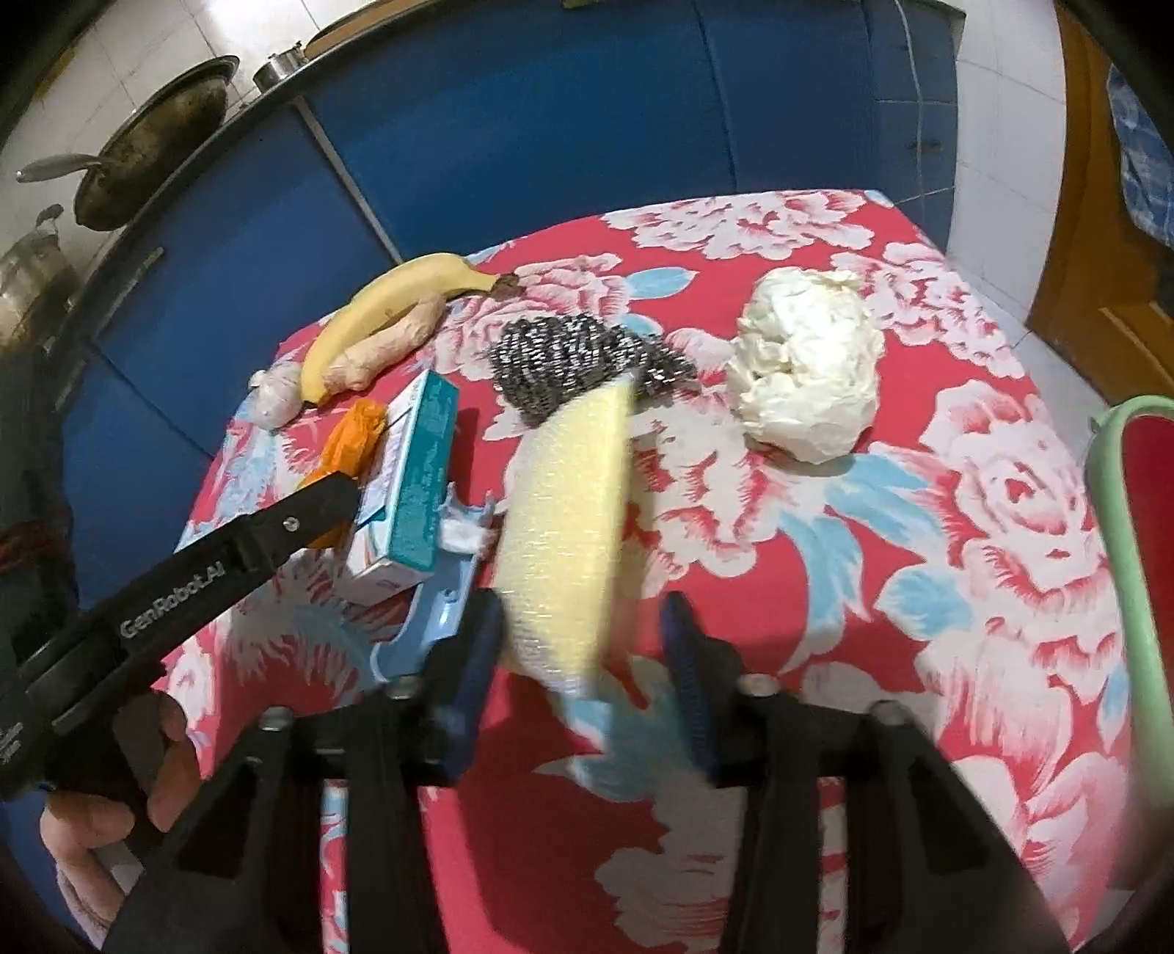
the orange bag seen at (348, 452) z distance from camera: 0.158 m
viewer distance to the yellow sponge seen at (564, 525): 0.120 m
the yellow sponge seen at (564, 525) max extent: 0.082 m
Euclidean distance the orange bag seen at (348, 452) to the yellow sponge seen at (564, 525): 0.097 m
